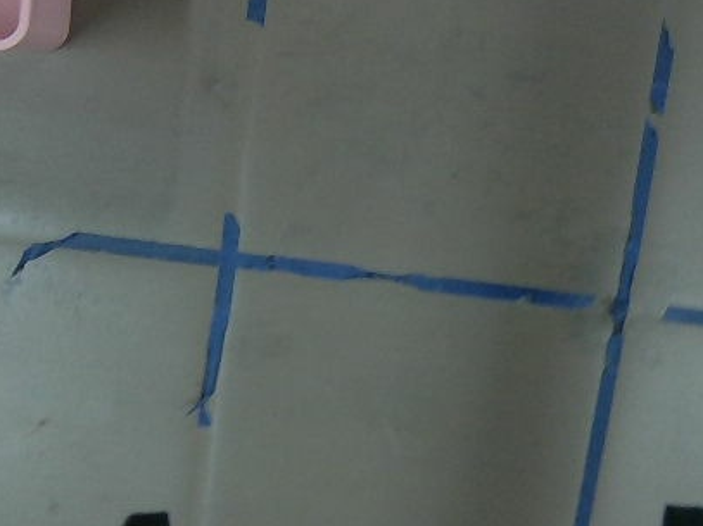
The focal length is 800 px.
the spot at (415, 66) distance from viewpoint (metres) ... 0.453
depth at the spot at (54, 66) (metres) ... 0.436
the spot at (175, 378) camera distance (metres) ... 0.473
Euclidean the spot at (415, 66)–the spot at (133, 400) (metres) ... 0.253
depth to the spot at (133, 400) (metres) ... 0.473
